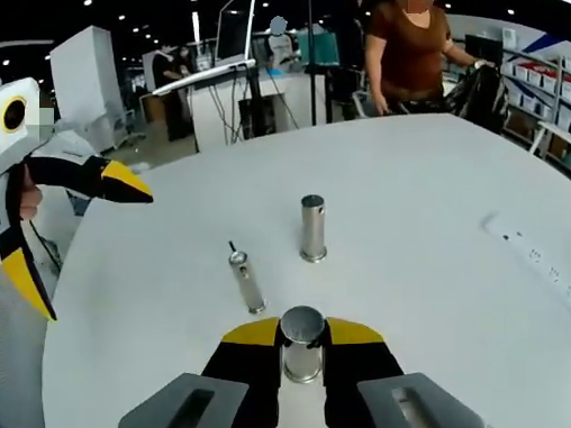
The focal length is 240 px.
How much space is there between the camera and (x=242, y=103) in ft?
5.887

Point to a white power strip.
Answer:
[546,264]

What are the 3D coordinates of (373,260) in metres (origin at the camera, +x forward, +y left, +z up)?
(0.218, -0.086, -0.045)

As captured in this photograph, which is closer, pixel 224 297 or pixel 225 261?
pixel 224 297

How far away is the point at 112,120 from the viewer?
2.796m

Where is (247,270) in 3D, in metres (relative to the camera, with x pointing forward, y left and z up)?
(0.151, 0.025, -0.037)

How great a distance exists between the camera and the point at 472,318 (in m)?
0.145

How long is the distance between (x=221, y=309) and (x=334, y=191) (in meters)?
0.212

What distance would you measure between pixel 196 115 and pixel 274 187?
1.674 m

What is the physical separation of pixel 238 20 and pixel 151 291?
0.664 meters

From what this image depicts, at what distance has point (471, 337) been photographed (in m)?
0.132

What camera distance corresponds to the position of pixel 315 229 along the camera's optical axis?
0.664ft

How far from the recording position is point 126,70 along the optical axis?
2843 mm

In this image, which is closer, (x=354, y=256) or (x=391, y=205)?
(x=354, y=256)

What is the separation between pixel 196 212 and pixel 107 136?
3.736 m

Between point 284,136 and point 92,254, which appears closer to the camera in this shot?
point 92,254

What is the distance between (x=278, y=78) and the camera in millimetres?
1798

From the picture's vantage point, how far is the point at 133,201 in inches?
6.01
